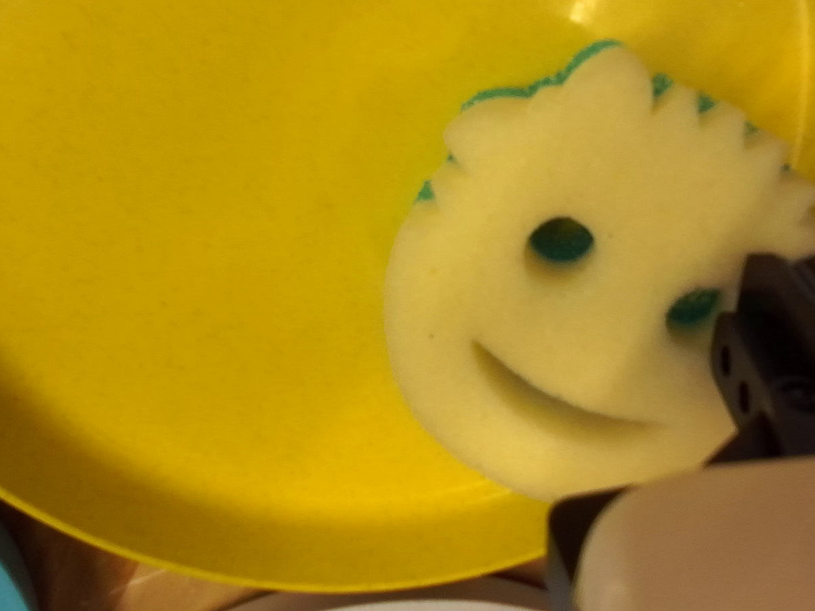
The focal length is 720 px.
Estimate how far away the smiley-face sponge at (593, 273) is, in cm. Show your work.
True size ≈ 9.7 cm
Endpoints: (491, 480), (685, 87)
Apparent size = √((685 - 491)² + (480 - 87)²) = 438 px
Distance = focal length · true size / apparent size = 720 · 9.7 / 438 = 15.9 cm
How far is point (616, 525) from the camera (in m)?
0.07
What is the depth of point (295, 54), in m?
0.16
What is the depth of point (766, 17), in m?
0.18
